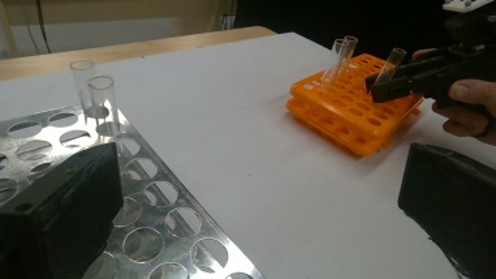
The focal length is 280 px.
Could the gripper sweep through the whole left half of the photo and hit the part of the orange rack at (335, 106)? Format: JSON

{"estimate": "no"}

To bring the test tube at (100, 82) to the middle of the view, should the viewport pan left or right? Format: JSON

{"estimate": "left"}

